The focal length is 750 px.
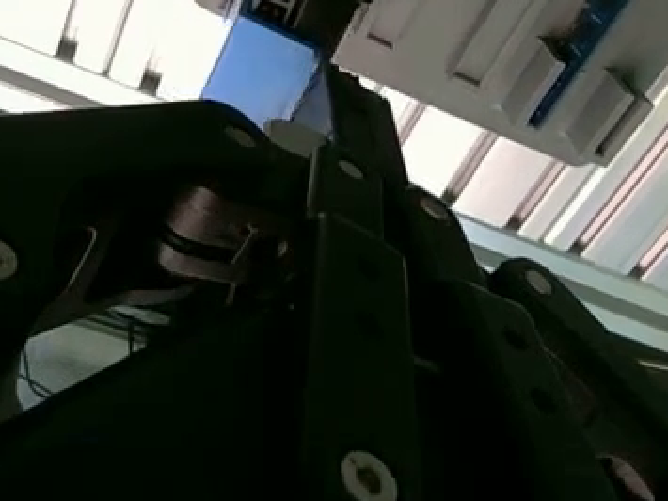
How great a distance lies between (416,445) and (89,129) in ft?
0.189

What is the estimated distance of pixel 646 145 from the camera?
1.203 ft

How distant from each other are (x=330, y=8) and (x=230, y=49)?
2.4 centimetres

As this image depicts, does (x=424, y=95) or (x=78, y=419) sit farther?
(x=424, y=95)

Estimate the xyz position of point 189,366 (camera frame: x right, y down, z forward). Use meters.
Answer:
(-0.015, 0.012, 0.078)

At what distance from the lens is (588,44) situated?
0.991 ft

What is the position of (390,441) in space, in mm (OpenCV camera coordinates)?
(5, 18, 73)

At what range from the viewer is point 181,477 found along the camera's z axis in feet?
0.219

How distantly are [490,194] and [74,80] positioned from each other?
0.211 m

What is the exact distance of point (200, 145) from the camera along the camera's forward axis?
0.105 metres

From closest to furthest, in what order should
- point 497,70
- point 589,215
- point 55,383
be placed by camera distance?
point 497,70, point 589,215, point 55,383

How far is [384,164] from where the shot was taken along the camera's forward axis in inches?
5.25

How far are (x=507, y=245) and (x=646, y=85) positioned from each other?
0.108m

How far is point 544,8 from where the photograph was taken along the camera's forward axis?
1.033 feet

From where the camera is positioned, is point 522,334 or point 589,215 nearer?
point 522,334

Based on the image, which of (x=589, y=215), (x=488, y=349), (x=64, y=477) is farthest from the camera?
(x=589, y=215)

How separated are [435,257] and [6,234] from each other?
6.2 cm

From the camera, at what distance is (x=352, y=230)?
0.100m

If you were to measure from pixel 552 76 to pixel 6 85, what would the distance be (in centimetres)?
24.5

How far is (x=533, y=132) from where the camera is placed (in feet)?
1.154

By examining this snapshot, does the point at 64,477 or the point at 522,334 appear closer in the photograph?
the point at 64,477

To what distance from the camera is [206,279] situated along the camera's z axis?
109 millimetres

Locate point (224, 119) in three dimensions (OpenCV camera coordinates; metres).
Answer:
(-0.017, -0.020, 0.113)
